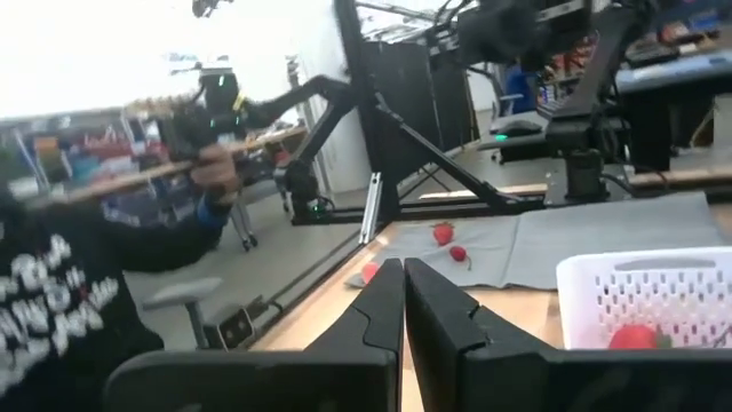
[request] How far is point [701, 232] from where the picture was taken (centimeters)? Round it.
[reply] Roughly 44 cm from the viewpoint.
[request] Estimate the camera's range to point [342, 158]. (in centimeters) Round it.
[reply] Its depth is about 383 cm.
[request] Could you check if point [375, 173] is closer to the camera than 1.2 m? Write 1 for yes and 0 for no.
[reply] 1
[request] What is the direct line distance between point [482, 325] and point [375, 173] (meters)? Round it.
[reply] Looks like 0.70 m.
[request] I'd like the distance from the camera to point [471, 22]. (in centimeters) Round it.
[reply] Approximately 38 cm.
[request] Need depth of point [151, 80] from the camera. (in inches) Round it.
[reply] It's roughly 143 in from the lens.
